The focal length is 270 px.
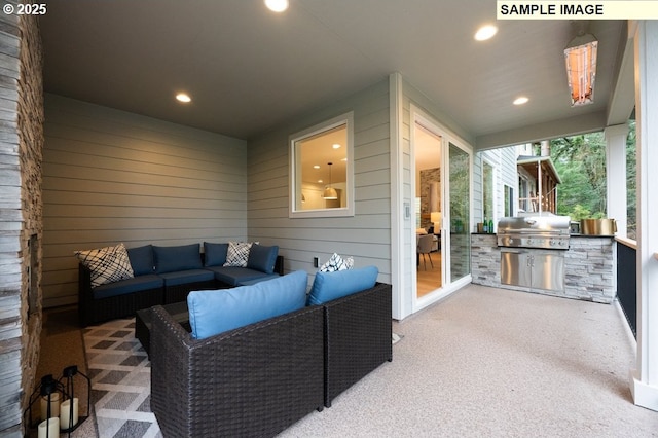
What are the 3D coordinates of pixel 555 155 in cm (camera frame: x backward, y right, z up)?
(-1033, 878, 245)

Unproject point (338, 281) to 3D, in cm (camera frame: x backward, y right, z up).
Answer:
(-177, 6, -41)

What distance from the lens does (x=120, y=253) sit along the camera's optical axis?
11.0ft

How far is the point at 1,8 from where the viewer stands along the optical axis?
131cm

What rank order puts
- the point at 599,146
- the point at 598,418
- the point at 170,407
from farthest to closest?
the point at 599,146, the point at 598,418, the point at 170,407

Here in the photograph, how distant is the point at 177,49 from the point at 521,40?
10.8 feet

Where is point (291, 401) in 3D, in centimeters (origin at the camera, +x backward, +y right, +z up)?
(-144, -20, -98)

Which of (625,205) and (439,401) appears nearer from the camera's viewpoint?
(439,401)

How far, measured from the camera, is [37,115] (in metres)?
2.30

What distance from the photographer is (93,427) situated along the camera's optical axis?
4.88 ft

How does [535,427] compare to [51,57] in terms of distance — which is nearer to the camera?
[535,427]

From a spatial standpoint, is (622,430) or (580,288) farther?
(580,288)

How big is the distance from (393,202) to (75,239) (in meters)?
4.23

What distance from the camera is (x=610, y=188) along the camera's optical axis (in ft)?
12.5

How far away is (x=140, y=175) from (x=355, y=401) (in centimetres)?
434

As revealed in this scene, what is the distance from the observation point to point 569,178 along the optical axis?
9867 millimetres

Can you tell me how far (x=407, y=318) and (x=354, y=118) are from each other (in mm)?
2545

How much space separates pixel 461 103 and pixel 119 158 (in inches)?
198

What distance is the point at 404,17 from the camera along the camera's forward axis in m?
2.21

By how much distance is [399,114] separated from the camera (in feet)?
9.92

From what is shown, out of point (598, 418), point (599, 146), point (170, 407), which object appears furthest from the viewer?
point (599, 146)

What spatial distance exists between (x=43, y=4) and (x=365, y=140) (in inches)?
119

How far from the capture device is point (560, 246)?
3904 millimetres
